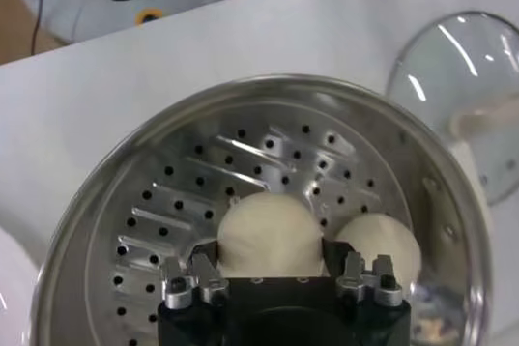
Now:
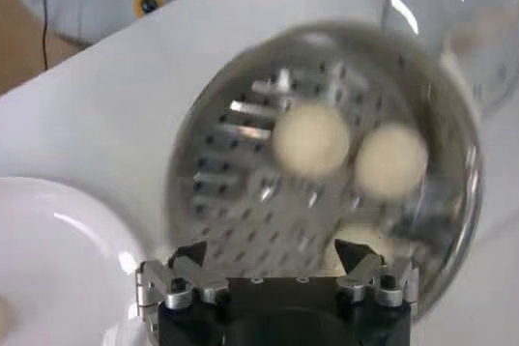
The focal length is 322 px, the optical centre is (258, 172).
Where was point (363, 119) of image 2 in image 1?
[349, 198]
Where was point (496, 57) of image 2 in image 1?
[504, 147]
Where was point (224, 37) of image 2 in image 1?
[209, 71]
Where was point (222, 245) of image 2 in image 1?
[140, 332]
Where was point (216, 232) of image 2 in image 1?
[133, 315]
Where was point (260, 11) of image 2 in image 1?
[255, 50]
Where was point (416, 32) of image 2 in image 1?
[422, 105]
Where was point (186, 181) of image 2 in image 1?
[104, 243]
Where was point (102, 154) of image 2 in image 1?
[35, 177]
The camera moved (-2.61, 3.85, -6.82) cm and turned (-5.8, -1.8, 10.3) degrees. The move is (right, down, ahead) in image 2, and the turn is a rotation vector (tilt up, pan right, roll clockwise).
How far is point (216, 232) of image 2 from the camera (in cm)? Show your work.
Match in image 1: (133, 315)
Lens distortion: small
Without the rotation = (133, 315) rotated by (5.8, 1.8, -10.3) degrees = (173, 294)
Disparity in y = 294 - 232 = 62 px
Pixels from centre = 294 - 172 = 122 px
Depth = (focal length * move down - pixels from centre * move ahead) / disparity = (322 * 3.85 - 122 * (-6.82)) / 62 = (1239.7 - (-832.04)) / 62 = 2071.74 / 62 = 33.4 cm
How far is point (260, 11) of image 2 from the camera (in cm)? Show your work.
Match in image 1: (255, 50)
Lens distortion: small
Without the rotation = (255, 50) rotated by (5.8, 1.8, -10.3) degrees = (239, 13)
Disparity in x = 239 - 260 = -21 px
Pixels from centre = 239 - 258 = -19 px
Depth = (focal length * move right - pixels from centre * move ahead) / disparity = (322 * (-2.61) - (-19) * (-6.82)) / (-21) = (-840.42 - 129.58) / (-21) = -970 / (-21) = 46.2 cm
